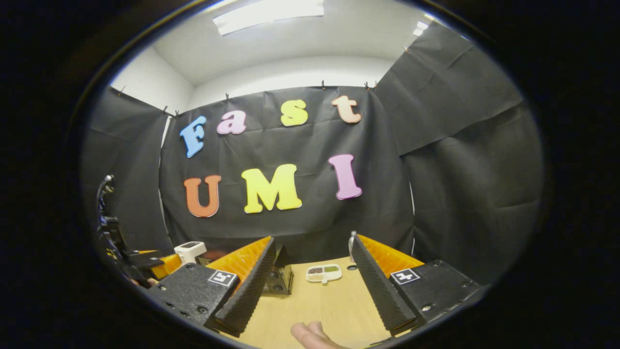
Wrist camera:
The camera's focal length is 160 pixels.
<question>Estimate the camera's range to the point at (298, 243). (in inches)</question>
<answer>32.7 inches</answer>
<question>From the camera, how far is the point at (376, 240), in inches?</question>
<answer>33.3 inches</answer>
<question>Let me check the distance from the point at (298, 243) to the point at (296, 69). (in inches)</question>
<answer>73.8 inches</answer>
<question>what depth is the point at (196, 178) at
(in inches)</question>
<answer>33.3 inches</answer>
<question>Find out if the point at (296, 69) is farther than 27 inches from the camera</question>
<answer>yes</answer>
